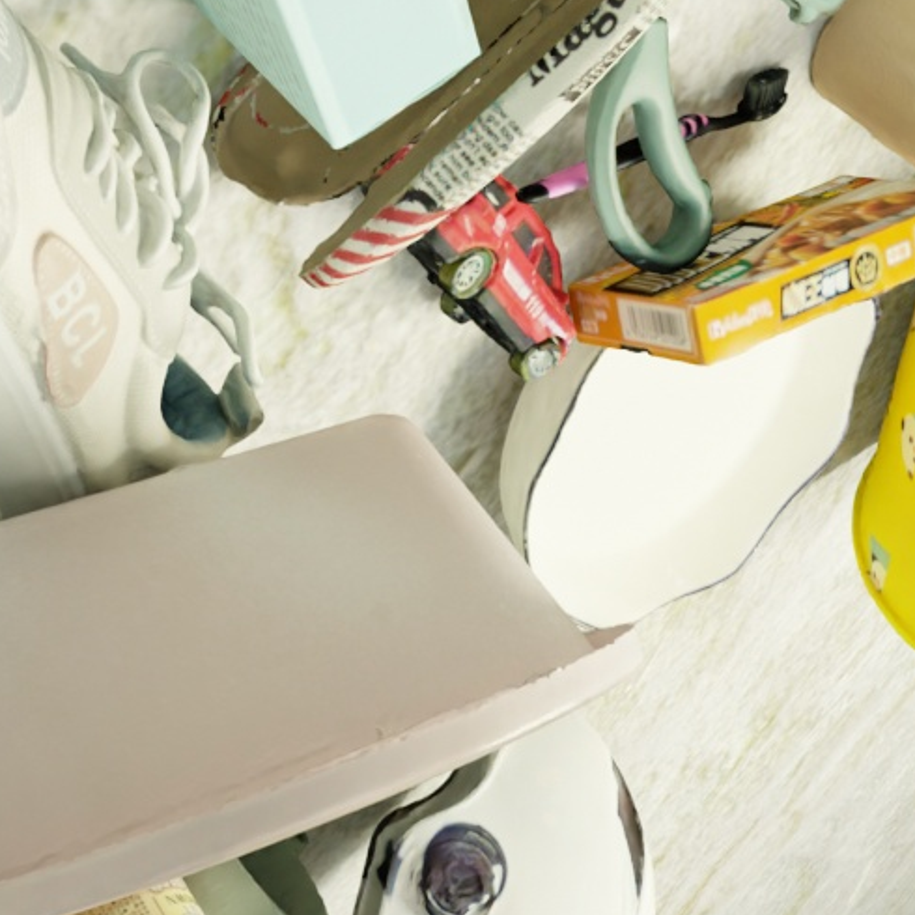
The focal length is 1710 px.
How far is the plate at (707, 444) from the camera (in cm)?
76.7
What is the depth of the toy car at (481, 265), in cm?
60.8
